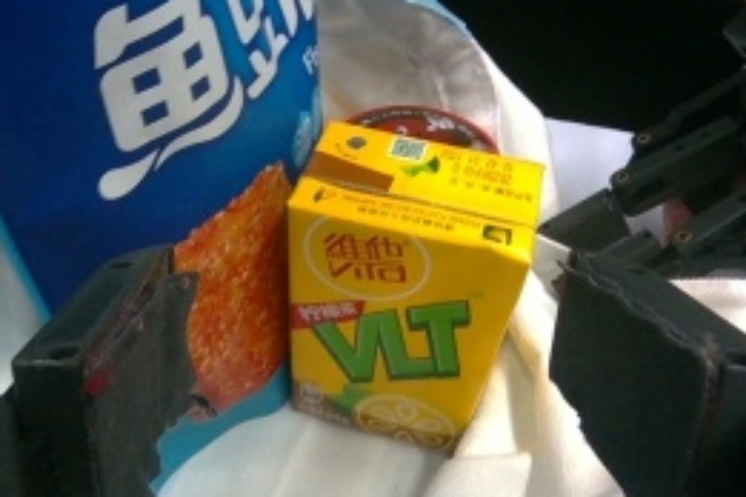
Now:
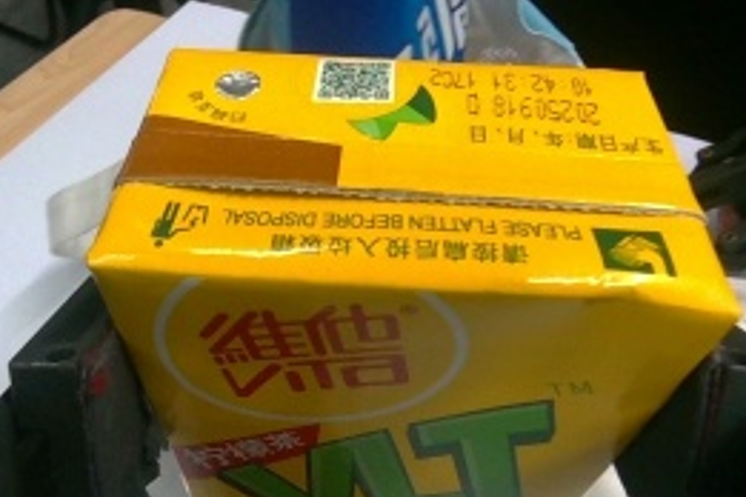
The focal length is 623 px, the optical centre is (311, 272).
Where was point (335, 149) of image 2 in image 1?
moved
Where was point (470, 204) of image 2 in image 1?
moved
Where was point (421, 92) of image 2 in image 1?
moved
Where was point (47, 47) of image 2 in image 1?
out of view
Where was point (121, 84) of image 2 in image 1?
out of view
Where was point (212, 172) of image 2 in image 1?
moved
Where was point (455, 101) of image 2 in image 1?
moved
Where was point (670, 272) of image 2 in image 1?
moved
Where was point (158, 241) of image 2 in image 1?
moved
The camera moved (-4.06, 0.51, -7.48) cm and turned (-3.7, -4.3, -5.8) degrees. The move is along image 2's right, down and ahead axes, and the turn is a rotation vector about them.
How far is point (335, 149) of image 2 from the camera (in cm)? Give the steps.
In image 1: it moved, so can't triangulate
Estimated depth ~ 7.7 cm
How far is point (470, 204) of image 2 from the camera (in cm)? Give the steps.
In image 1: it moved, so can't triangulate
Estimated depth ~ 7.1 cm
